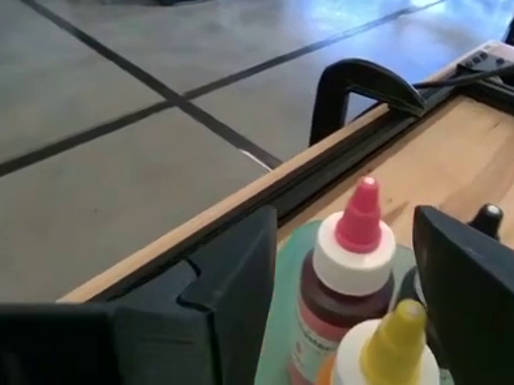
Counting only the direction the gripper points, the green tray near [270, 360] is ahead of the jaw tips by 5.7 cm.
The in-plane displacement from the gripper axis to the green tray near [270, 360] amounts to 2.8 cm left and 10.4 cm down.
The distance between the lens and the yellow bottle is 10.7 cm.
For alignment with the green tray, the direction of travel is left.
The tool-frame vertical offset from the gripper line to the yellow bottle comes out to 3.0 cm down.
